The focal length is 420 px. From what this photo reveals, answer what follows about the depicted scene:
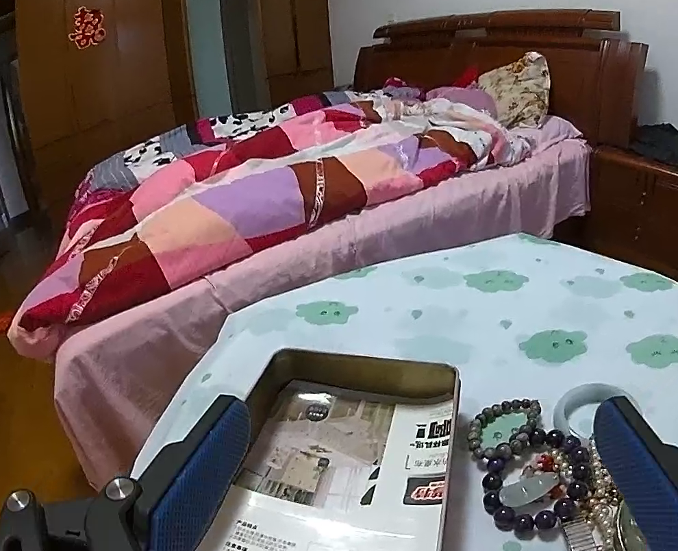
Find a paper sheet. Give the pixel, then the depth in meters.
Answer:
[341,464], 0.281 meters

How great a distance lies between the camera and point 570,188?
1.417m

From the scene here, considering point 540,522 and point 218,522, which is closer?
point 540,522

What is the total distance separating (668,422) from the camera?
238 mm

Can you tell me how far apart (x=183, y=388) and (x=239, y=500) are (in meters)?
0.167

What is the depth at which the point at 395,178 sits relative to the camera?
3.821ft

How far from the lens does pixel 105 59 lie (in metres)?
2.484

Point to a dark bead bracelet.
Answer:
[528,484]

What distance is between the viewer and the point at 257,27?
2.949 metres

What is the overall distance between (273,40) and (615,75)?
2.652 metres

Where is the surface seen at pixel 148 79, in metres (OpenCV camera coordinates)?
(-1.517, -1.450, 2.736)

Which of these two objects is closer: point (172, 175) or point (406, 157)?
point (172, 175)

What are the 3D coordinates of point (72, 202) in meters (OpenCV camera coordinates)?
(-2.071, -0.540, 2.722)

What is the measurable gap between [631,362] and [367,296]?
0.283 meters

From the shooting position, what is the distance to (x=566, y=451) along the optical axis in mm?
233

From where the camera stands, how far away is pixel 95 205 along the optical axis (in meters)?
1.299

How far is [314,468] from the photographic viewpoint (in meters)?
0.282

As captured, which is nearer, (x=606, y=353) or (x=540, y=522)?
(x=540, y=522)

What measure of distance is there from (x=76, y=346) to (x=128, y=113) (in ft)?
8.649
